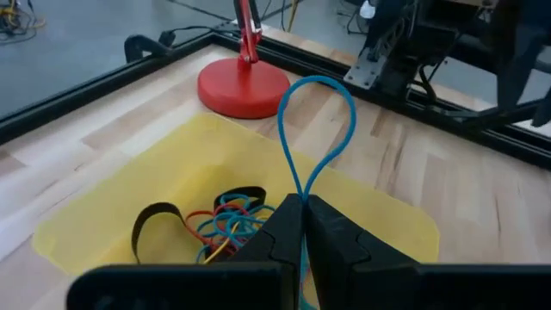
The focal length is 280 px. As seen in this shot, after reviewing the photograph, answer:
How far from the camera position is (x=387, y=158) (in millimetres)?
394

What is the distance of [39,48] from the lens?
204.1cm

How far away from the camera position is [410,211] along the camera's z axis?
24.5cm

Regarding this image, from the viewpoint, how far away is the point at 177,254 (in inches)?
9.77

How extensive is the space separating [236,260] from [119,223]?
23.8cm

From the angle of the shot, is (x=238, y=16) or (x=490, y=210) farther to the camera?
(x=238, y=16)

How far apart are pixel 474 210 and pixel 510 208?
5.7 centimetres

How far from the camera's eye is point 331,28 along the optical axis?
3.182 metres

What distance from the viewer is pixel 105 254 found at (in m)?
0.238

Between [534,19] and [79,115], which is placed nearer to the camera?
[534,19]

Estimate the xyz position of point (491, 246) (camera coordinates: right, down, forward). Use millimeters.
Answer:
(239, 100, 308)

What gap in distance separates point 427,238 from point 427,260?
2.1 cm

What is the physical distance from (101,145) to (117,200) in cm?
12.6

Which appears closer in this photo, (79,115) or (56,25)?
(79,115)

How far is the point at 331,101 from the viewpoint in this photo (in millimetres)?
482

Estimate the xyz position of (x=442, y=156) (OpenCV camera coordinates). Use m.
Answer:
(0.248, -0.002, 0.417)

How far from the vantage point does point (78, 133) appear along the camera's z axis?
33.8cm

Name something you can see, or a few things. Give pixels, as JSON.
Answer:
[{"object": "blue band", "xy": [318, 129]}]
